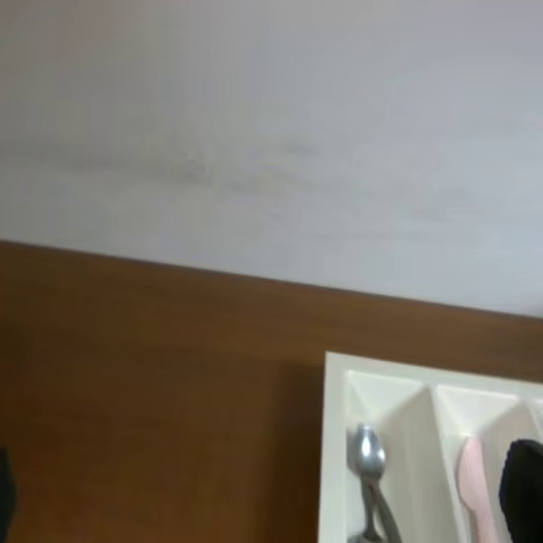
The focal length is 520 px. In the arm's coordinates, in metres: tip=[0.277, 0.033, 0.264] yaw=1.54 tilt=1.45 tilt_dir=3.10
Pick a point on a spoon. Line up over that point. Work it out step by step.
Spoon: pixel (367, 446)
Spot straight below the gripper: below the picture
Offset right in the picture ≈ 0.107 m
Offset up in the picture ≈ 0.218 m
Picture right, in the arm's axes = (cos(yaw), sin(yaw)) = (cos(1.54), sin(1.54)) = (0.031, 1.000)
Picture up, in the arm's axes = (-sin(yaw), cos(yaw)) = (-1.000, 0.031)
Move = offset right * picture right + offset up * picture up = 0.107 * (0.031, 1.000) + 0.218 * (-1.000, 0.031) = (-0.215, 0.114) m
Goal = tip + move = (0.277, 0.033) + (-0.215, 0.114) = (0.062, 0.147) m
Length of the move = sqrt((-0.215)^2 + 0.114^2) = 0.243 m
Lined up to begin with (within 0.02 m)? 0.243 >= 0.02, so no
